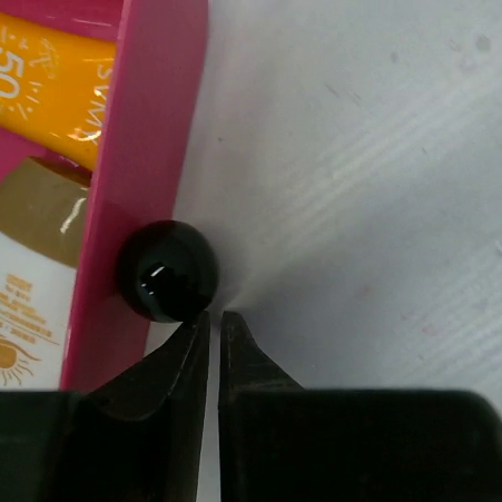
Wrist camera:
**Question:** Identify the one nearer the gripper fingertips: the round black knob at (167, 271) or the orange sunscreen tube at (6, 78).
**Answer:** The round black knob is nearest.

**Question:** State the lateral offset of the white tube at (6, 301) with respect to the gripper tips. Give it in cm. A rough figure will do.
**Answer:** Estimate: 7 centimeters to the left.

